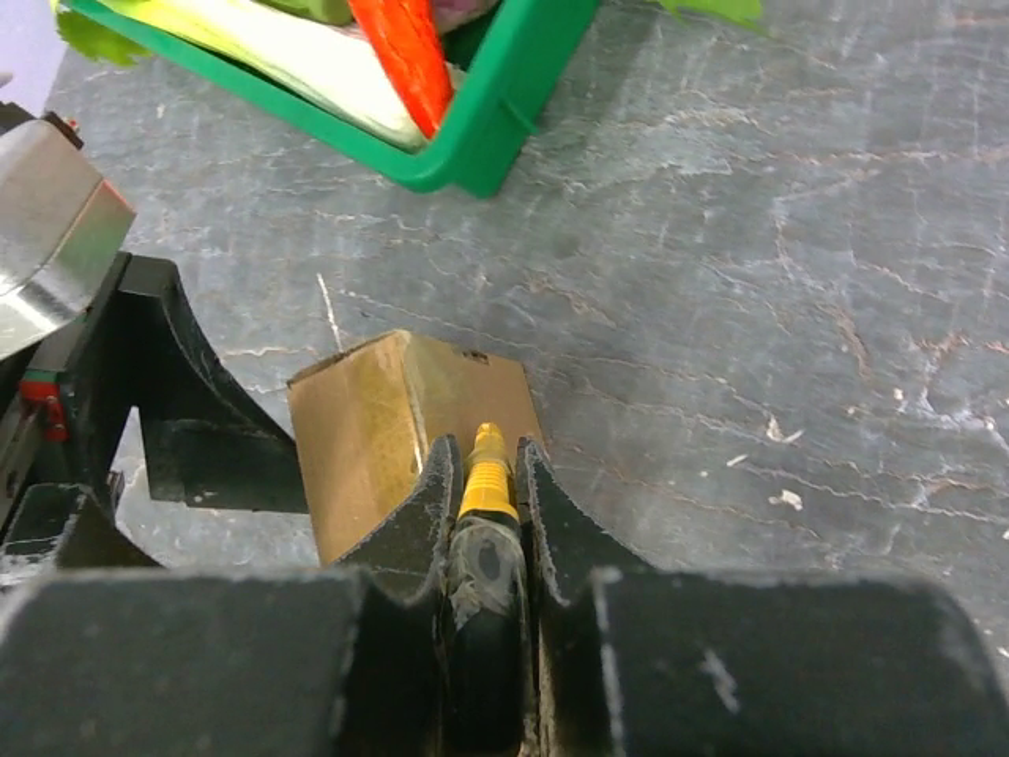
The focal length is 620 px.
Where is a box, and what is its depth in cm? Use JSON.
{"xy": [369, 409], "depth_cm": 19.5}
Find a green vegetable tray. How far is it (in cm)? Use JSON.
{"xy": [513, 54], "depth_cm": 23.0}
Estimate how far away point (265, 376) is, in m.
0.347
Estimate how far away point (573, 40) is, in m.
0.272
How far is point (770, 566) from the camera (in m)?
0.224
